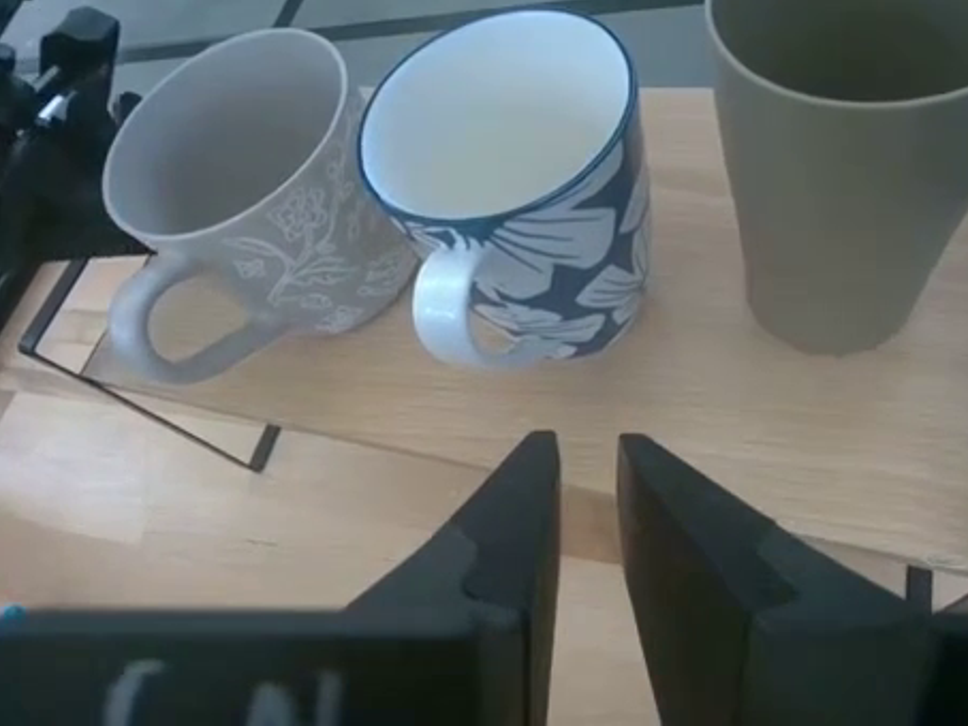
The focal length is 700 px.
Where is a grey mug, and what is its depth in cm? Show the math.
Location: (231, 188)
Endpoints: (184, 64), (276, 337)
Size in pixels = sqrt((276 - 184)^2 + (337 - 64)^2) = 288 px
Real size ≈ 11.7 cm
Distance from the camera = focal length * real size / size in pixels = 700 * 11.7 / 288 = 28.4 cm
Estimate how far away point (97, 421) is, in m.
0.528
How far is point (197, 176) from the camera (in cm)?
29.0
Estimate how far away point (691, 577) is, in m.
0.073
